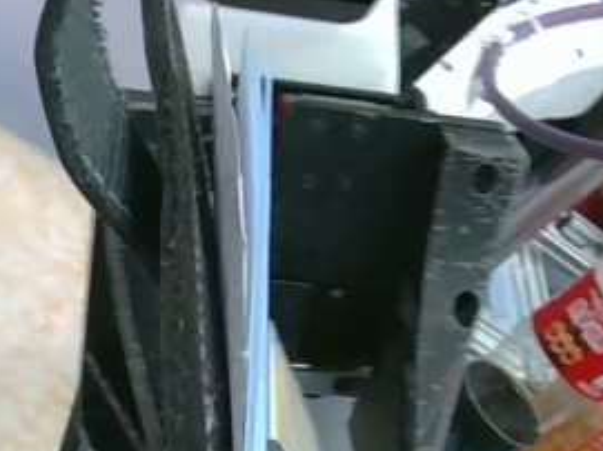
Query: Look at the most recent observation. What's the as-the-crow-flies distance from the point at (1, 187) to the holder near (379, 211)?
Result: 0.606 m
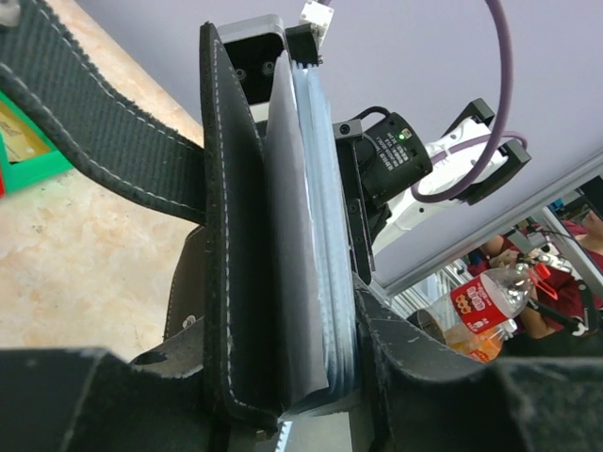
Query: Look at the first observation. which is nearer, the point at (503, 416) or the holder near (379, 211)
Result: The holder near (379, 211)
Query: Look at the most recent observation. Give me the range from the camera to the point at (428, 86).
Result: 0.791 m
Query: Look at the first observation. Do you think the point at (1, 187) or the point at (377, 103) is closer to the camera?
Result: The point at (377, 103)
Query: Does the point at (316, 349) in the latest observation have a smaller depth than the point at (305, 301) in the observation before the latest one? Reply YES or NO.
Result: YES
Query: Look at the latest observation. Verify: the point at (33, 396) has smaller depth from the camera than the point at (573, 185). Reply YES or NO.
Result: YES
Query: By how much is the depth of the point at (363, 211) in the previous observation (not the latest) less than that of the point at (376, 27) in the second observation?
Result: 0.507 m
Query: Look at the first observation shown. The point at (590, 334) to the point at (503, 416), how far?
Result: 0.133 m
